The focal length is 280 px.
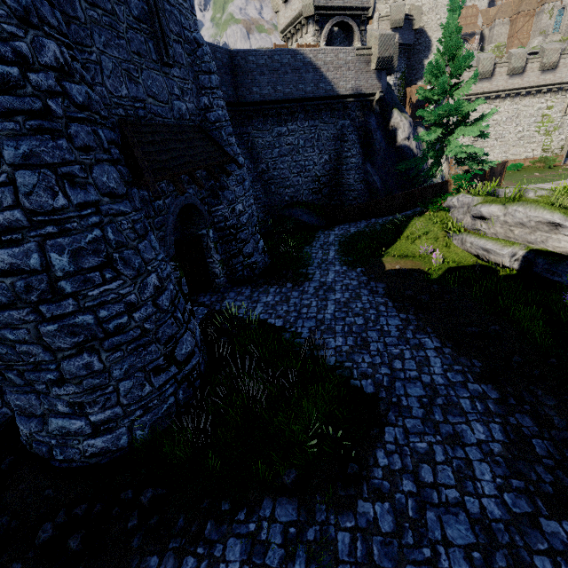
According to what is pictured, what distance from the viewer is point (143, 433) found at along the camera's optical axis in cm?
638

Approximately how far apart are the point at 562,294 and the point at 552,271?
95 centimetres

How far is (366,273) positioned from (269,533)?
10070mm

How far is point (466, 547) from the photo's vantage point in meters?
4.32

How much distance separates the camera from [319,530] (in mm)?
4719

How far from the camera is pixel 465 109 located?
16.9 metres

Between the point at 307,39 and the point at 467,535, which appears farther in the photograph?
the point at 307,39

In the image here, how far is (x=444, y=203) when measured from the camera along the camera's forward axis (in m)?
15.6

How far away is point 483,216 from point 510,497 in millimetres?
10815

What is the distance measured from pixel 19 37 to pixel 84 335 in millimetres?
4755

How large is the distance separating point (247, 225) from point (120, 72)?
7118mm

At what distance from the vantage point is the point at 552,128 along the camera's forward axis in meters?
32.5

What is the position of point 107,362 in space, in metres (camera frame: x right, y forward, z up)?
(-3.52, 5.68, -1.57)

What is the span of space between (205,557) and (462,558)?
3.94m

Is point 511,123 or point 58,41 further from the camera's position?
point 511,123

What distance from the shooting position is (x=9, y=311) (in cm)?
489

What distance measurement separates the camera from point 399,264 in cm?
1323

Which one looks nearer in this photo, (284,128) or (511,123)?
(284,128)

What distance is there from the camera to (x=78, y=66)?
5215 millimetres

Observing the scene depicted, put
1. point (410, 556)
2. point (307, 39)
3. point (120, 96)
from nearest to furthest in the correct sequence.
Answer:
point (410, 556) → point (120, 96) → point (307, 39)

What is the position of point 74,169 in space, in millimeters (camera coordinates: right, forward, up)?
(-3539, 4809, 1946)

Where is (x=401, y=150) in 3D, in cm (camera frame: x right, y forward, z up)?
(906, 2189, 1030)

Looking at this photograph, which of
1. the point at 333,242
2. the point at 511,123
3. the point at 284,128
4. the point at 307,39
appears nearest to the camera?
the point at 333,242
